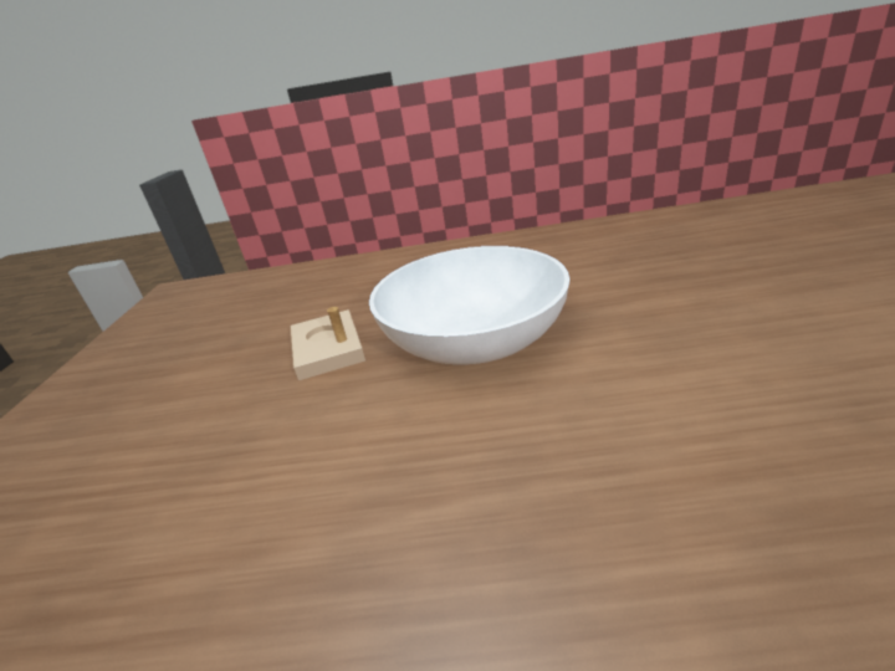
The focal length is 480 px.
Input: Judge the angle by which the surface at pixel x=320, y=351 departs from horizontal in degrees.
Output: 0
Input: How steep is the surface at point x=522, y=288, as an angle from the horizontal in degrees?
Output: 48
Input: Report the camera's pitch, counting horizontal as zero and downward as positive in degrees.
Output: 30
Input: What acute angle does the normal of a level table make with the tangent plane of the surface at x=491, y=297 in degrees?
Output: 54
